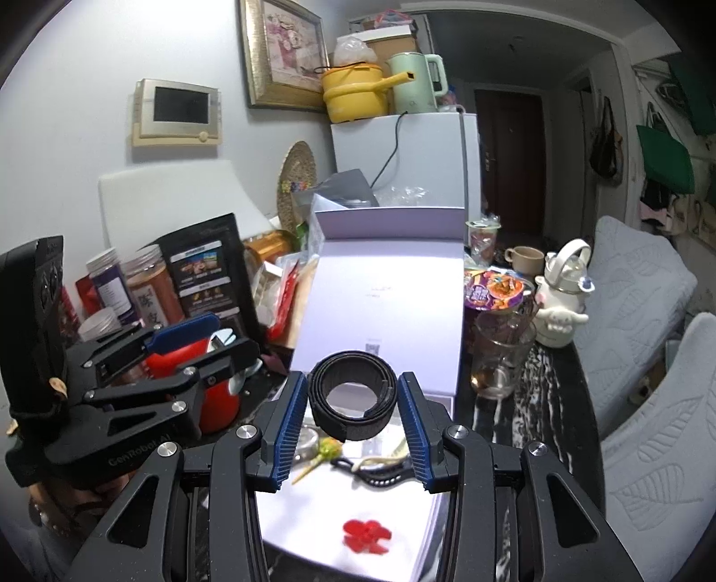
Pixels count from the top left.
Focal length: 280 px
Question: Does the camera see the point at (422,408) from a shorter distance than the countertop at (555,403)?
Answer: Yes

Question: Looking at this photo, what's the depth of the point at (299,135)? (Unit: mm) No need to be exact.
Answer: Approx. 807 millimeters

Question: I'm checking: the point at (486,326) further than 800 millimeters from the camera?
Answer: No

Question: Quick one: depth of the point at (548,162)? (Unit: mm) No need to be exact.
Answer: Approx. 2439 millimeters

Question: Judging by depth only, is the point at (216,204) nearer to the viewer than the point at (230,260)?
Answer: No

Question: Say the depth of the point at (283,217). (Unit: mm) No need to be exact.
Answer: Approx. 580 millimeters

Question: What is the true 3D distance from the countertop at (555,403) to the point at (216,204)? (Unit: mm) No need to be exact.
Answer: Approx. 736 millimeters

